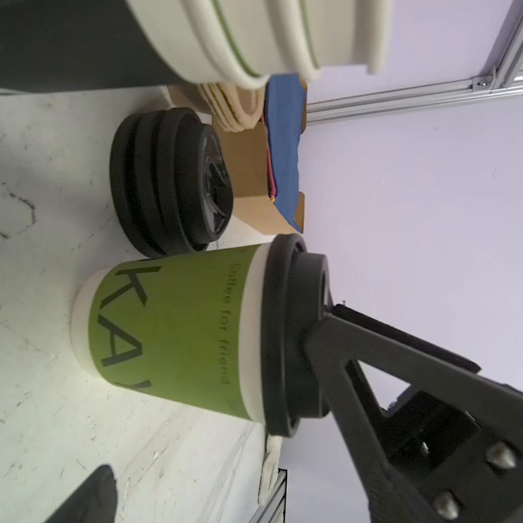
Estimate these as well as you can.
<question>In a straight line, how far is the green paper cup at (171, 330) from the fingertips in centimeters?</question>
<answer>6.9 cm</answer>
